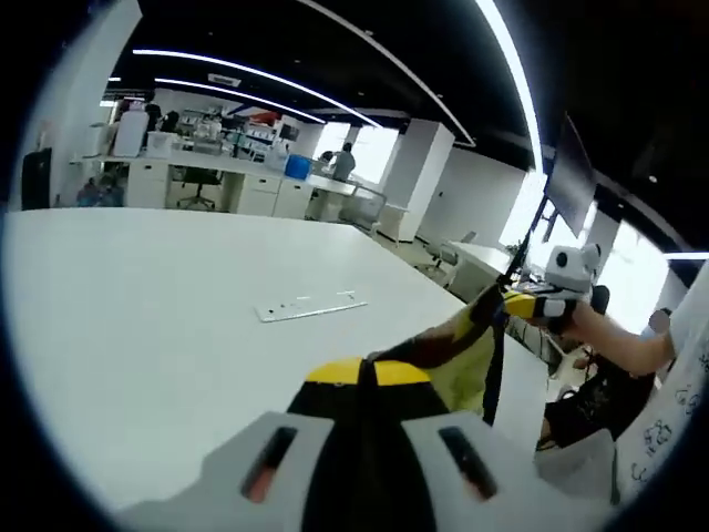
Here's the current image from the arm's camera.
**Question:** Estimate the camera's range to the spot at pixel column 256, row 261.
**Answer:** 58.5 centimetres.

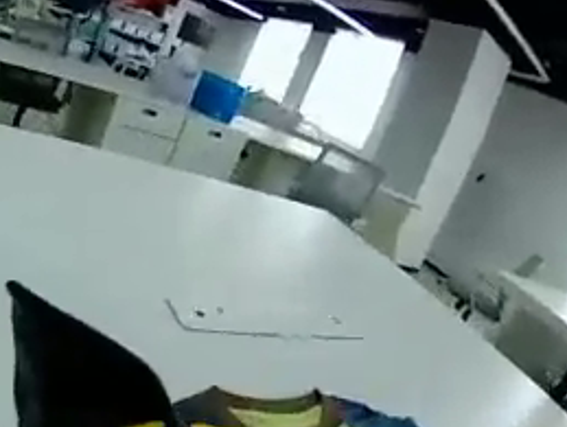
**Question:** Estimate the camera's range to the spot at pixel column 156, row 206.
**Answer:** 73.6 centimetres.

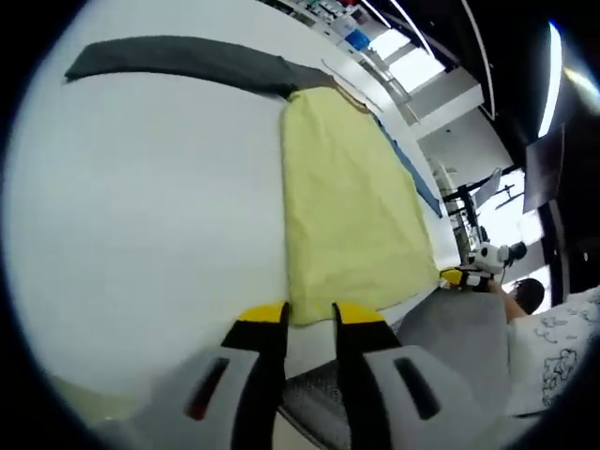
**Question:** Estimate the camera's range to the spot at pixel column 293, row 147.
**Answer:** 18.9 centimetres.

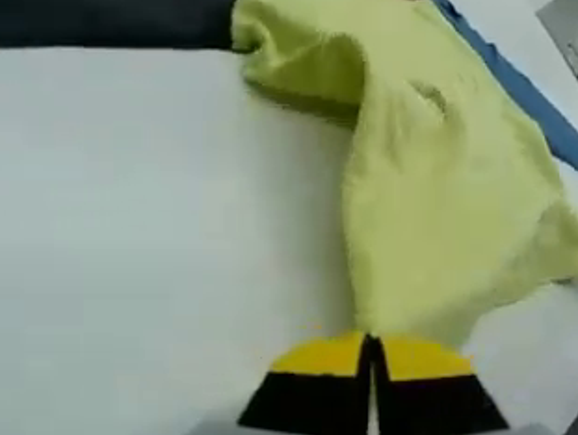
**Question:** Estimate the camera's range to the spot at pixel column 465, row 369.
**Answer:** 8.9 centimetres.

